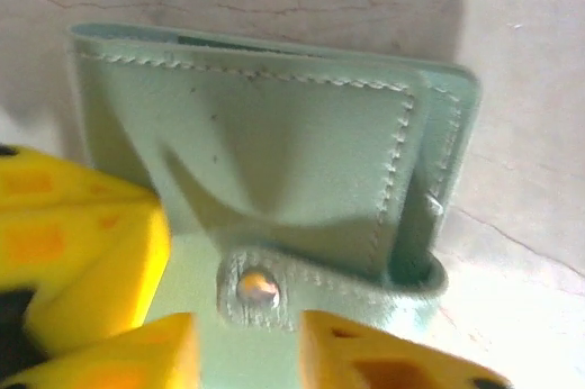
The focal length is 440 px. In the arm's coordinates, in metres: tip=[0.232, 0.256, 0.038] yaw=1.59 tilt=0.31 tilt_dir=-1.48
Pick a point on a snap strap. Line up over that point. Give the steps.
Snap strap: pixel (259, 288)
Where the gripper would land: (258, 309)
Error right in the image ≈ 0.000 m
Error up in the image ≈ 0.006 m
Image right, in the arm's axes = (cos(yaw), sin(yaw)) = (cos(1.59), sin(1.59)) = (-0.019, 1.000)
Image up, in the arm's axes = (-sin(yaw), cos(yaw)) = (-1.000, -0.019)
Move = error right * image right + error up * image up = 0.000 * (-0.019, 1.000) + 0.006 * (-1.000, -0.019) = (-0.006, 0.000) m
Target = tip + move = (0.232, 0.256) + (-0.006, 0.000) = (0.226, 0.256) m
Length of the move = sqrt((-0.006)^2 + 0.000^2) = 0.006 m
Lined up to begin with (within 0.02 m)? 0.006 < 0.02, so yes
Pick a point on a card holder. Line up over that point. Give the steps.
Card holder: pixel (268, 152)
Where the gripper would land: (258, 309)
Error right in the image ≈ 0.001 m
Error up in the image ≈ 0.038 m
Image right, in the arm's axes = (cos(yaw), sin(yaw)) = (cos(1.59), sin(1.59)) = (-0.019, 1.000)
Image up, in the arm's axes = (-sin(yaw), cos(yaw)) = (-1.000, -0.019)
Move = error right * image right + error up * image up = 0.001 * (-0.019, 1.000) + 0.038 * (-1.000, -0.019) = (-0.038, 0.000) m
Target = tip + move = (0.232, 0.256) + (-0.038, 0.000) = (0.194, 0.256) m
Length of the move = sqrt((-0.038)^2 + 0.000^2) = 0.038 m
Lined up to begin with (within 0.02 m)? 0.038 >= 0.02, so no
